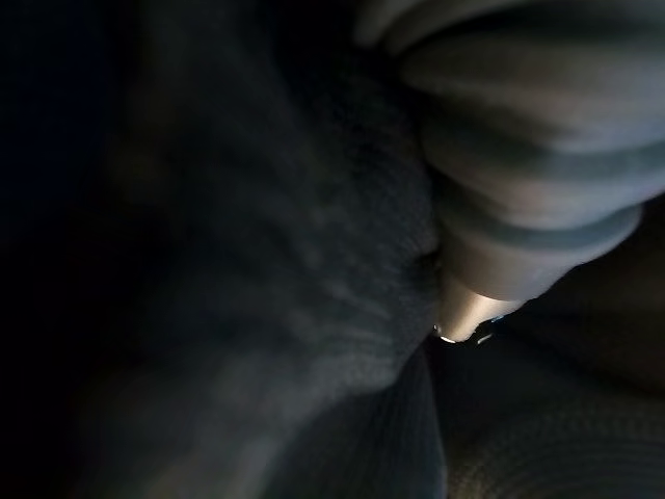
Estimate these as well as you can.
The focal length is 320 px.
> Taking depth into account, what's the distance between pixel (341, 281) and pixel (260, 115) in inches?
1.4 inches.
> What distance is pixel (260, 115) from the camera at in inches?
2.3 inches.
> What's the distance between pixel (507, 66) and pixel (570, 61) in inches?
0.5 inches.
